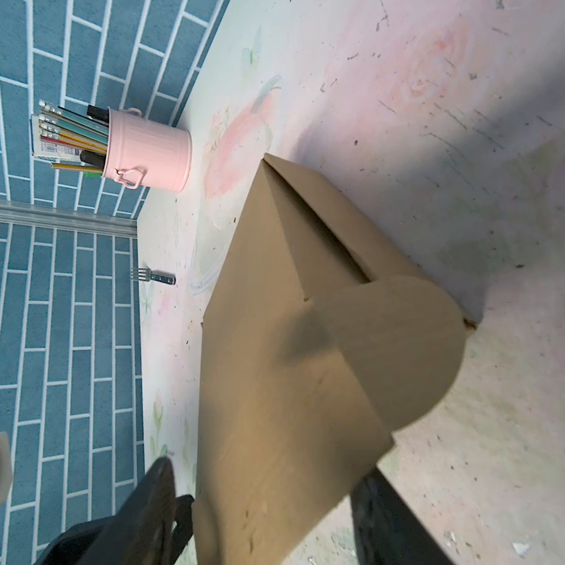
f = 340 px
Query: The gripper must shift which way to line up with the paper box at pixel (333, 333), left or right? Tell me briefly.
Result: The paper box is positioned to the gripper's right.
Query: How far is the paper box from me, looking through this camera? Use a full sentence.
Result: The camera is separated from the paper box by 9.8 cm.
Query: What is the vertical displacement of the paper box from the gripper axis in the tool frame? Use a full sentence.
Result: For the arm to point straight at the paper box, its up/down shift in the gripper's own frame is 3.0 cm up.
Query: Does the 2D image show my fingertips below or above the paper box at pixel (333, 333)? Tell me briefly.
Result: In the 2D image, the fingertips are below the paper box at pixel (333, 333).
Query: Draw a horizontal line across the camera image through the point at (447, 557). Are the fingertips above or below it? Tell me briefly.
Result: The fingertips appear above the point at (447, 557) in the camera image.
